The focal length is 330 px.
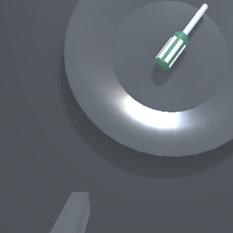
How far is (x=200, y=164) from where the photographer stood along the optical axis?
1.151 feet

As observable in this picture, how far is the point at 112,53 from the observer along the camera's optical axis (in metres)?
0.374

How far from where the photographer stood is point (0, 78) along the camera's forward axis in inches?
14.97

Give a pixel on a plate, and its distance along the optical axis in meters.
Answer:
(200, 76), 0.364 meters

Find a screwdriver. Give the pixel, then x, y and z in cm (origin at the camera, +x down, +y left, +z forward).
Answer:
(177, 43), at (-7.8, -6.5, 35.3)

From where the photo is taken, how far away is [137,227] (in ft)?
1.126

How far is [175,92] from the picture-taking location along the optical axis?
363 mm

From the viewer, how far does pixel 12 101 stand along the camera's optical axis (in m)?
0.375
